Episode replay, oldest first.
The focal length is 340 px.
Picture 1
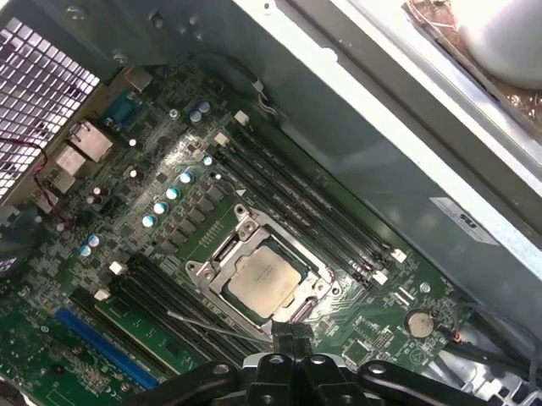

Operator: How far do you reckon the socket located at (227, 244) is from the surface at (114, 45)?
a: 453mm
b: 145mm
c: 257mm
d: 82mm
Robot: b
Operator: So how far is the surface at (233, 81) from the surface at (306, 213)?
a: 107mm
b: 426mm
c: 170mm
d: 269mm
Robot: a
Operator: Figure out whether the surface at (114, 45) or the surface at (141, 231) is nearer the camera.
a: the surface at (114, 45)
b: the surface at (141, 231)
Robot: a
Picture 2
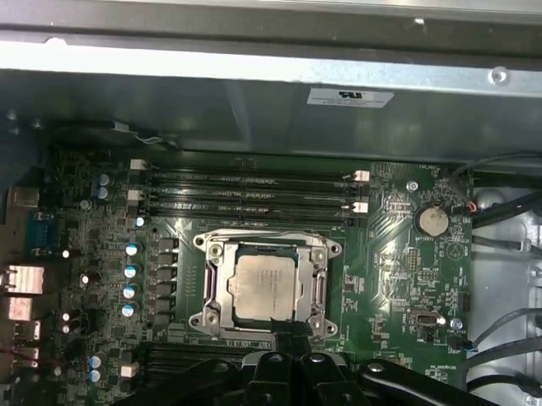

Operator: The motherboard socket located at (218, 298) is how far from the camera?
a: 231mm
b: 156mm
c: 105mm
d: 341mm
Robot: a
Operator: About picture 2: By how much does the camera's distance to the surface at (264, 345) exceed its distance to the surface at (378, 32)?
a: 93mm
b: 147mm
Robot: b
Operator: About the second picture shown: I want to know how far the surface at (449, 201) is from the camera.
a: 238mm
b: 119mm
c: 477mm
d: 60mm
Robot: a
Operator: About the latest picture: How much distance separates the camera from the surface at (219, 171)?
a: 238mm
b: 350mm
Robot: a
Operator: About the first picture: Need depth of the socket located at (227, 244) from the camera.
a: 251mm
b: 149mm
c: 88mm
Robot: a
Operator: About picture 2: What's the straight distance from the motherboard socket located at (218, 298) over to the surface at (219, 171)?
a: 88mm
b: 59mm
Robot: a
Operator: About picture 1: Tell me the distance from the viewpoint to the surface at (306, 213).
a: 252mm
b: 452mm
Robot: a
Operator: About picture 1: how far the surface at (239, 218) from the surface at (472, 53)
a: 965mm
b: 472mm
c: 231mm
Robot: c
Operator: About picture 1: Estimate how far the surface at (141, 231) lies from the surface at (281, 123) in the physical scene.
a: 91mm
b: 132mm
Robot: b
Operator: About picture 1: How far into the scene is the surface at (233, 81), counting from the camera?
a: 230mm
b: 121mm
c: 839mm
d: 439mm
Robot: a
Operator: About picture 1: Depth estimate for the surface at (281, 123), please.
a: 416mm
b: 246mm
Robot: b
